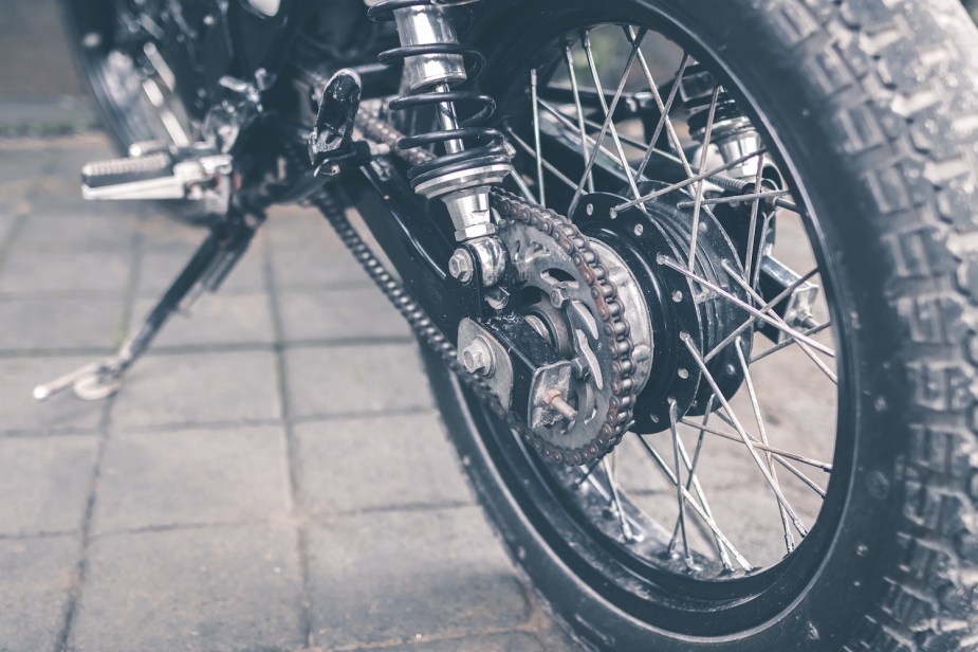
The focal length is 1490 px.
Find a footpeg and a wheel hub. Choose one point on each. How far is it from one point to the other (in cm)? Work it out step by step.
Footpeg: pixel (163, 177), depth ≈ 130.4 cm
Wheel hub: pixel (674, 299), depth ≈ 98.0 cm
Offset in the image plane ≈ 42.1 cm
Depth offset = 130.4 − 98.0 = 32.4 cm
Distance = √(offset in the image plane² + depth offset²) = √(42.1² + 32.4²) = 53.1 cm
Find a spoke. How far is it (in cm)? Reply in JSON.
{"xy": [763, 439], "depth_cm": 100.8}
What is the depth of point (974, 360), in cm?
82.8
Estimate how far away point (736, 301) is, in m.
0.948
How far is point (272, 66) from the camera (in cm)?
122.4
